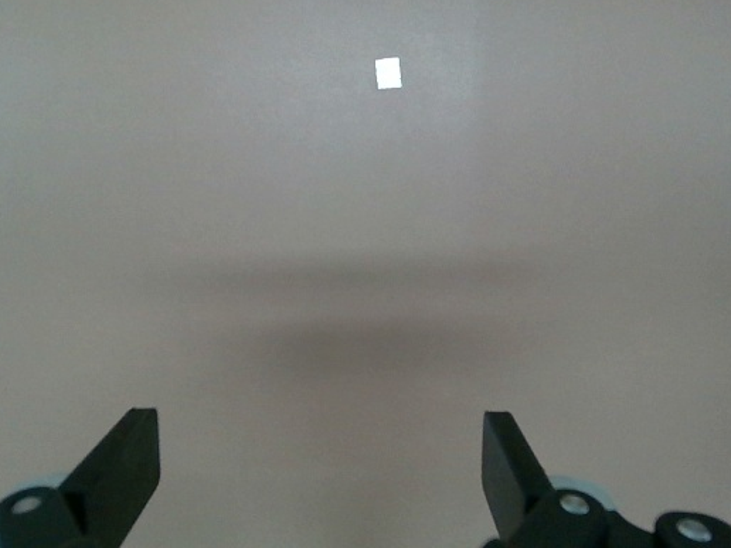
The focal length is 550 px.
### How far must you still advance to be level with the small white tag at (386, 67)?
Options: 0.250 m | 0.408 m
0.408 m

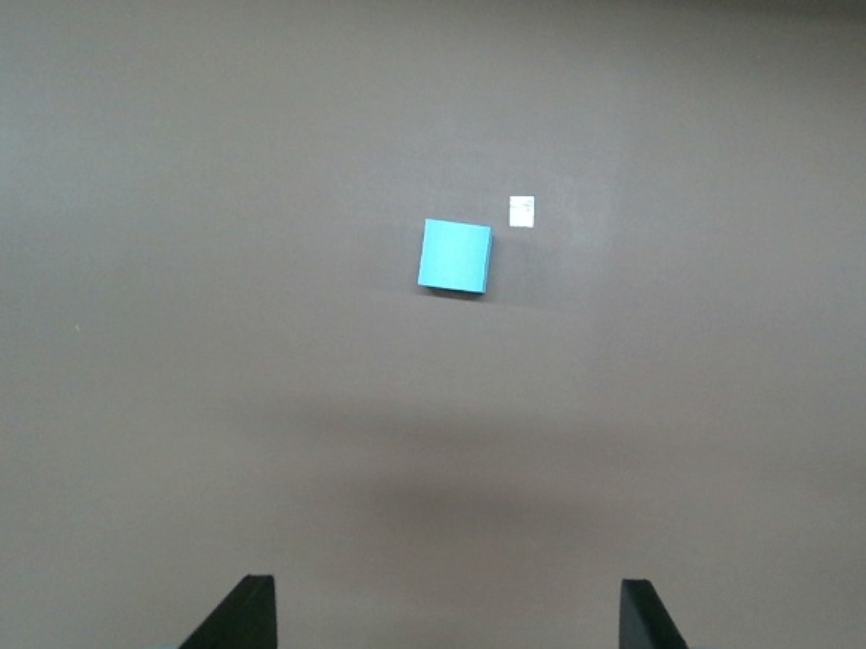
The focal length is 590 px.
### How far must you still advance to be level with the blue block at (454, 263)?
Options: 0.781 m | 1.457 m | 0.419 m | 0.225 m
0.419 m

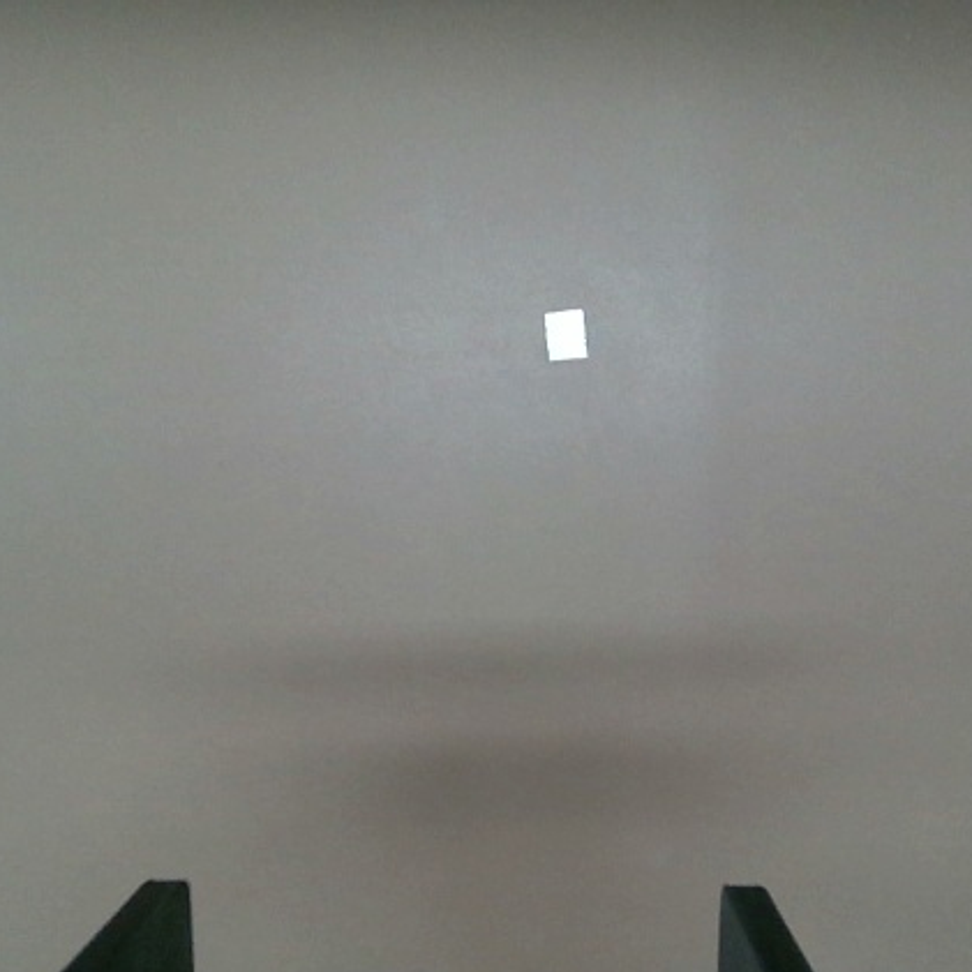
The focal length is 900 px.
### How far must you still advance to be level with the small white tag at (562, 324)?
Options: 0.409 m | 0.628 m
0.409 m

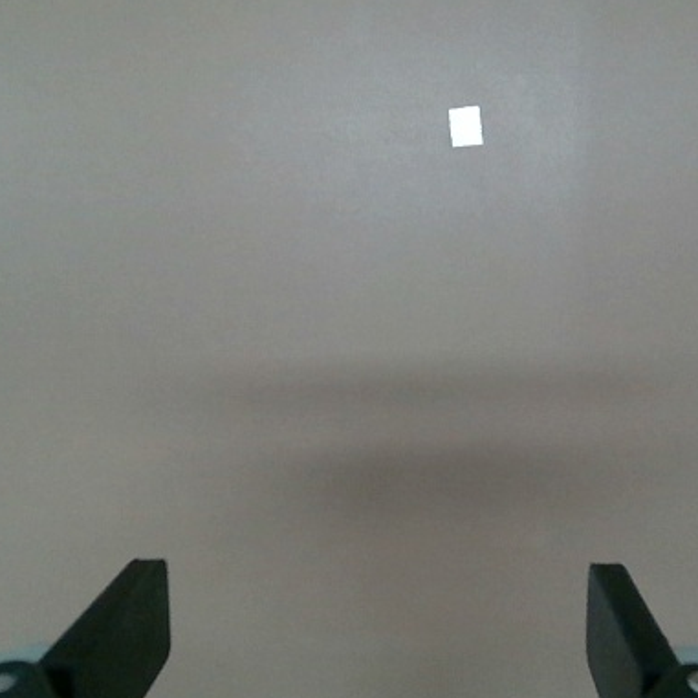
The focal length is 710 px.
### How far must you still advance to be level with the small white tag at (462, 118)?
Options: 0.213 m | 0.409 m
0.409 m

